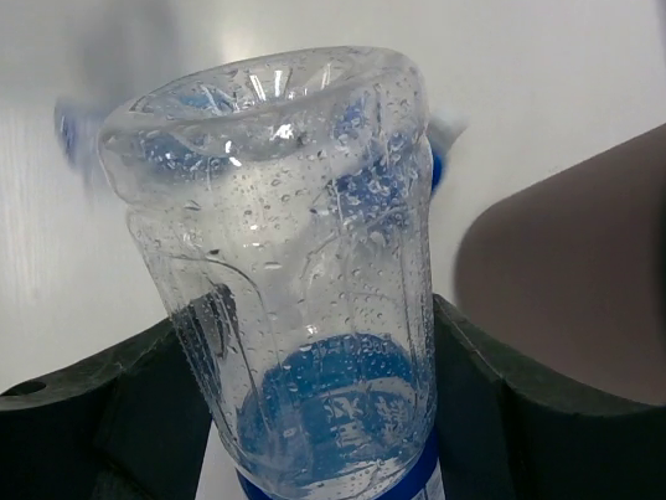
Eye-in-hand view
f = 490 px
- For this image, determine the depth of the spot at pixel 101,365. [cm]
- approximately 9.0 centimeters
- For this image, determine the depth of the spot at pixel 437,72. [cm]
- approximately 42.0 centimeters
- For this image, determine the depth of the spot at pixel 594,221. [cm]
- approximately 23.3 centimeters
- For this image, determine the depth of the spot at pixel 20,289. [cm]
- approximately 35.7 centimeters
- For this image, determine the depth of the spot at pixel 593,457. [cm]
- approximately 5.0 centimeters
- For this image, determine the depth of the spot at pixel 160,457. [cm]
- approximately 9.7 centimeters
